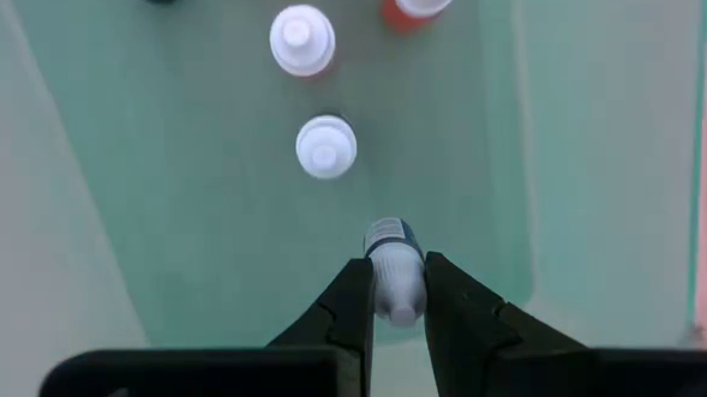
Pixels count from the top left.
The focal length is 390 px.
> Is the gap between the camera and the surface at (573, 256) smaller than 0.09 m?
No.
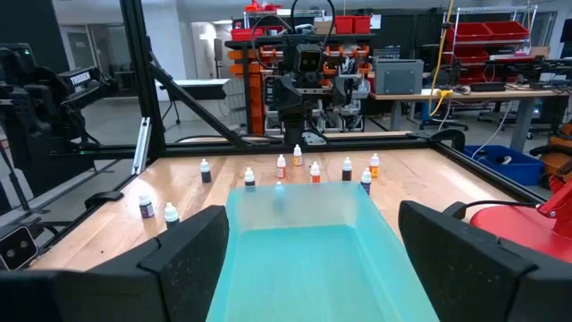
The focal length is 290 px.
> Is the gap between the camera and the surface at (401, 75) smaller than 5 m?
Yes.
